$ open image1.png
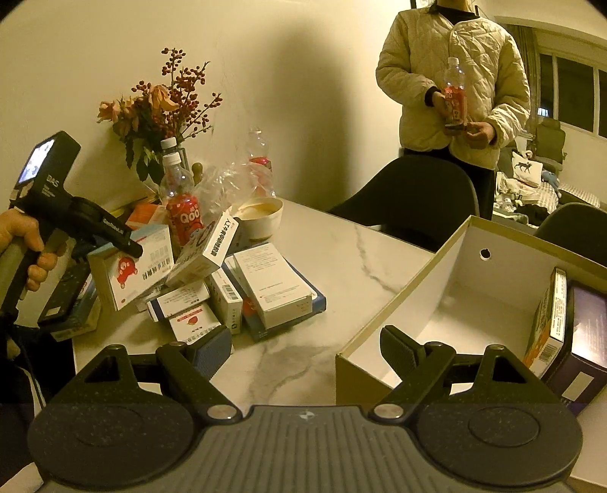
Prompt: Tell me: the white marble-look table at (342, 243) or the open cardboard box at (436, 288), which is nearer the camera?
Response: The open cardboard box sits closer.

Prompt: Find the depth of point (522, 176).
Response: 76.5 inches, roughly.

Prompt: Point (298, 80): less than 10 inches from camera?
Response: no

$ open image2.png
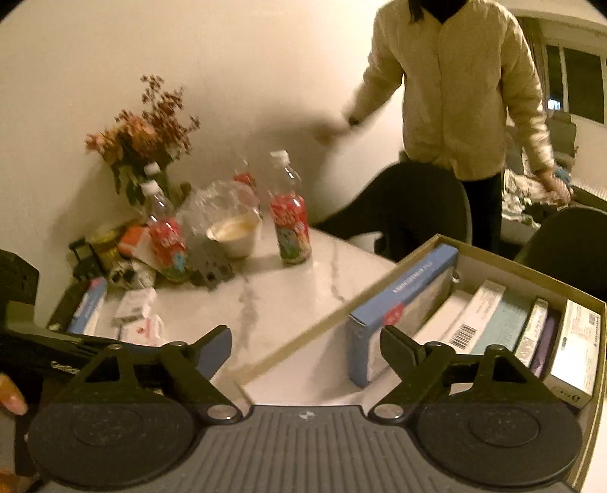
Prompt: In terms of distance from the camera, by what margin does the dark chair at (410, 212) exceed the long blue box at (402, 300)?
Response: by 19.3 inches

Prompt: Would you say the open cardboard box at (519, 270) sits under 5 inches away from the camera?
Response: no

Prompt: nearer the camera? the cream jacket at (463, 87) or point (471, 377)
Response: Should be point (471, 377).

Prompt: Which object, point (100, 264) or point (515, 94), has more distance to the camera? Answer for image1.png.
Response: I think point (515, 94).

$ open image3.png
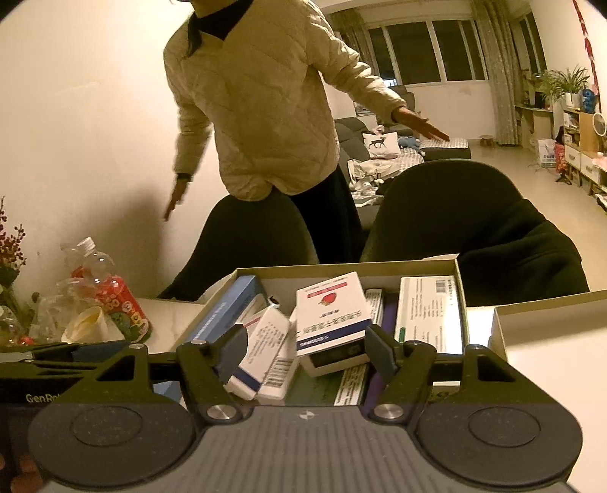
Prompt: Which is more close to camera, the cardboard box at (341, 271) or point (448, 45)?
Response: the cardboard box at (341, 271)

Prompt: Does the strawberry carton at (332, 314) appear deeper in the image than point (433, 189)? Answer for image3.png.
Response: no

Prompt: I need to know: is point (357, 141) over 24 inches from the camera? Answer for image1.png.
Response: yes

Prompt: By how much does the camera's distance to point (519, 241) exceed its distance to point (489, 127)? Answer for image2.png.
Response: Around 10.7 inches deeper.

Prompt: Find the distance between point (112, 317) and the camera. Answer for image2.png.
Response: Estimated at 18.1 inches.

